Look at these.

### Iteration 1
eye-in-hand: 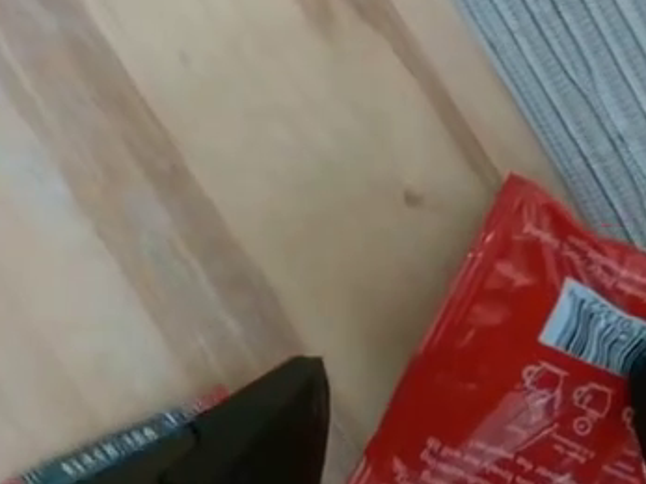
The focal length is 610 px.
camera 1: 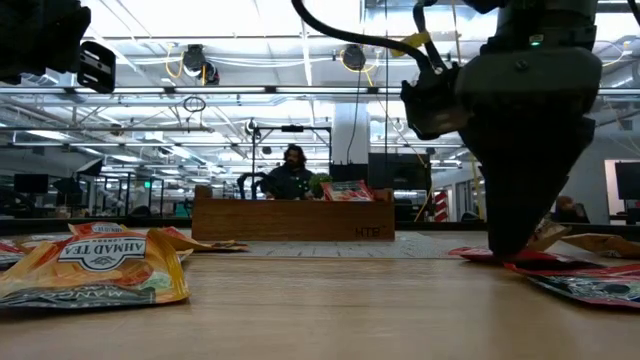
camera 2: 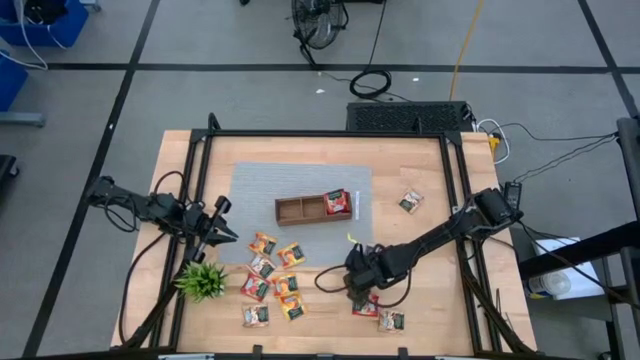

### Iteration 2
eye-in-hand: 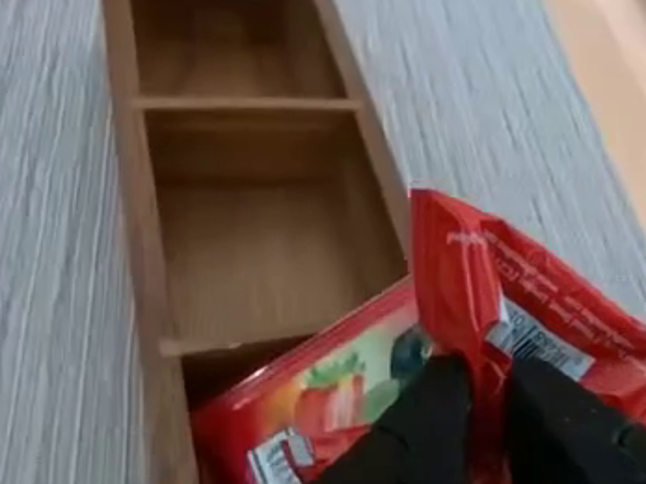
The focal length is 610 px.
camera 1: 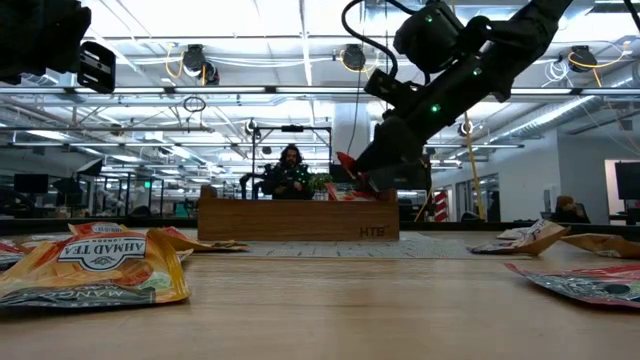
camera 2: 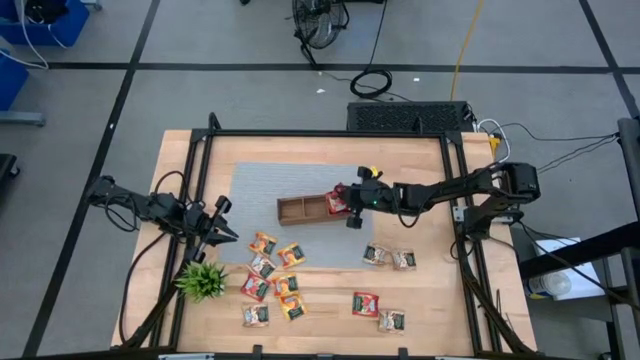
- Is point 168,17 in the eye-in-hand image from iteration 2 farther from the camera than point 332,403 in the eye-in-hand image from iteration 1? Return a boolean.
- true
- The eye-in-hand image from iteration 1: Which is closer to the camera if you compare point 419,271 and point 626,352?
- point 626,352
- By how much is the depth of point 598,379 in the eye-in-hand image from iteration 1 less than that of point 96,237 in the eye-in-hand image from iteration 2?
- 11.6 cm
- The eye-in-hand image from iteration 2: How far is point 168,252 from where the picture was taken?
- 20.9 cm
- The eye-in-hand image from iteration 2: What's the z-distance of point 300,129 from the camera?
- 21.2 cm
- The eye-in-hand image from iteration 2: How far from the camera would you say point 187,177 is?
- 22.4 cm
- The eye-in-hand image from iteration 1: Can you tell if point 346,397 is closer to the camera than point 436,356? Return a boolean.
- false
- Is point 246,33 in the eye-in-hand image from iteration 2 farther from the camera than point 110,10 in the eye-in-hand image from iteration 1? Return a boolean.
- true
